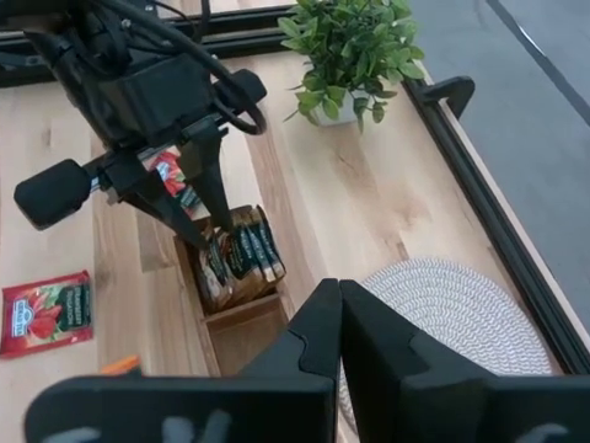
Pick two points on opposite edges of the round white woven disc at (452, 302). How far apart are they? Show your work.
Actual span: about 16.2 cm
Endpoints: (396, 265), (549, 367)
Span in the image = sqrt((549 - 396)^2 + (367 - 265)^2) = 184 px
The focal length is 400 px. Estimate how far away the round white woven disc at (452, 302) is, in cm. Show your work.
Depth = focal length * actual span / span in the image = 400 * 16.2 / 184 = 35.2 cm
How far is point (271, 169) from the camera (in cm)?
45.4
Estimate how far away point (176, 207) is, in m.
0.287
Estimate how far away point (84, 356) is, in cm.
34.1
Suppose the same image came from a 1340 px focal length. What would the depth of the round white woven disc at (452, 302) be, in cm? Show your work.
Depth = focal length * actual span / span in the image = 1340 * 16.2 / 184 = 118.0 cm
